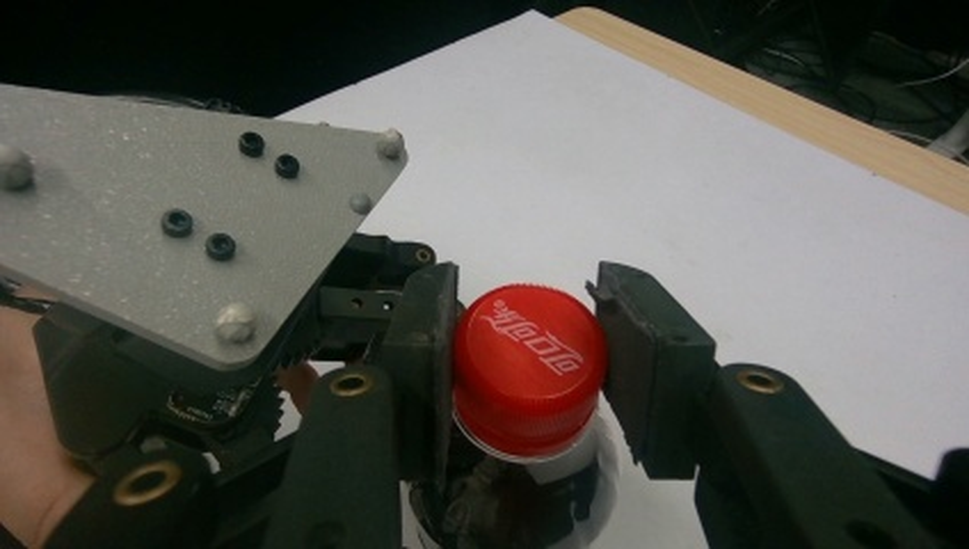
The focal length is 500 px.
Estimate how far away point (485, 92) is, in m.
0.48
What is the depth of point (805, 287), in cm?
32.3
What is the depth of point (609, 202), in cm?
37.9
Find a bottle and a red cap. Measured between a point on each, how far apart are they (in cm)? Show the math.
Bottle: at (526, 497), depth ≈ 9.8 cm
Red cap: at (529, 339), depth ≈ 8.4 cm
Offset across the image ≈ 3.3 cm
Depth offset = 9.8 - 8.4 = 1.4 cm
Distance = sqrt(offset across the image^2 + depth offset^2) = sqrt(3.3^2 + 1.4^2) = 3.6 cm
